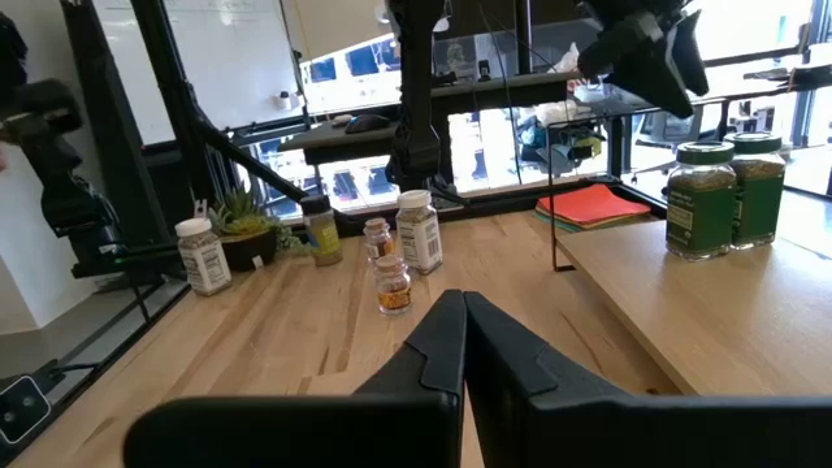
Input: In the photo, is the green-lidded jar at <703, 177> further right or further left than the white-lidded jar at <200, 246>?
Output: right
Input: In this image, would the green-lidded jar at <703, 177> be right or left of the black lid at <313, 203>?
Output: right
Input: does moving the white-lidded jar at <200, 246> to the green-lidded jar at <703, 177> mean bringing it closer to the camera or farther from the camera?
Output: closer
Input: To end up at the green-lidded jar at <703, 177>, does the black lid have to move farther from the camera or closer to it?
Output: closer
